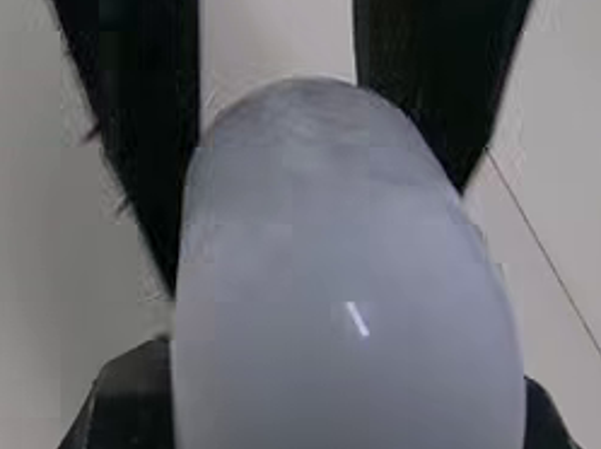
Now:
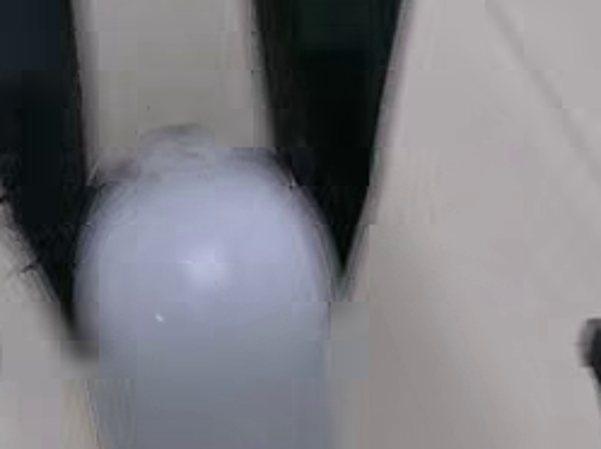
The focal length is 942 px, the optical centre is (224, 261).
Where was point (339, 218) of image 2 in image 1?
on the gripper
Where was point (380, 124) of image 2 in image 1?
moved
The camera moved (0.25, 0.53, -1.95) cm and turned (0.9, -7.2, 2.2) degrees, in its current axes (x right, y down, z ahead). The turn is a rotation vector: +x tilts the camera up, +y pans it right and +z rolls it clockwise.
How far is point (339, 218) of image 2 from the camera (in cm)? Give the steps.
Same point in image 1: it moves with the camera, so can't triangulate
Depth ≈ 10.1 cm
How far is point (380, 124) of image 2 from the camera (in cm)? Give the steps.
Same point in image 1: it moved, so can't triangulate
Depth ≈ 10.0 cm
